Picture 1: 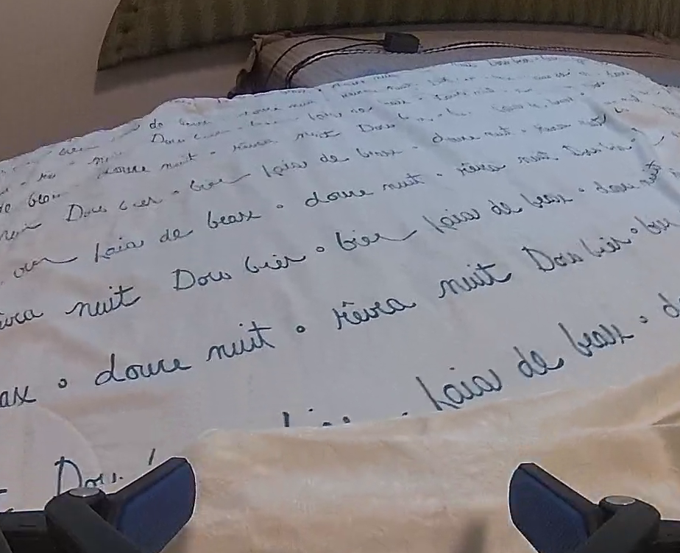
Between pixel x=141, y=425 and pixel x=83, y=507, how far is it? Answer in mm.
138 mm
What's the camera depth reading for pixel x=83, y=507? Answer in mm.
85 mm
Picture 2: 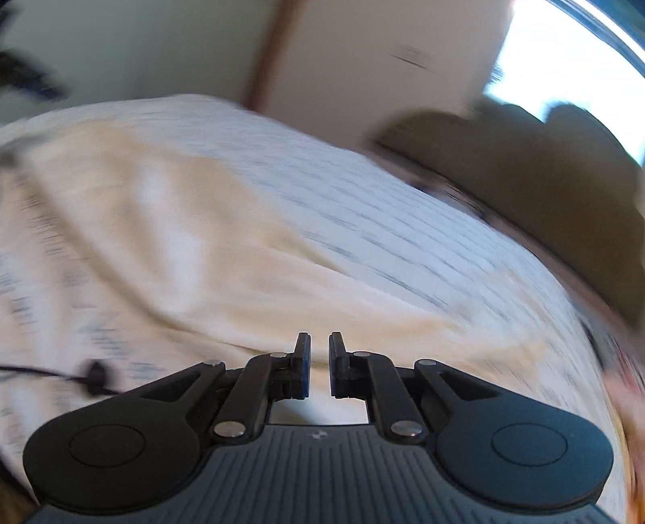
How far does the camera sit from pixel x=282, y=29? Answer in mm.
1279 mm
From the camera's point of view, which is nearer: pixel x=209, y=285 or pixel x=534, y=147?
pixel x=209, y=285
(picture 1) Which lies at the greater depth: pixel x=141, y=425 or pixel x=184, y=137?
pixel x=184, y=137
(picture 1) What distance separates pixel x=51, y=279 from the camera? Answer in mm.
313 mm
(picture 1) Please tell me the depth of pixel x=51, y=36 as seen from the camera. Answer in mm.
1123 mm
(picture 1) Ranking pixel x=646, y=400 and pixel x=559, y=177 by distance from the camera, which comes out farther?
pixel x=559, y=177
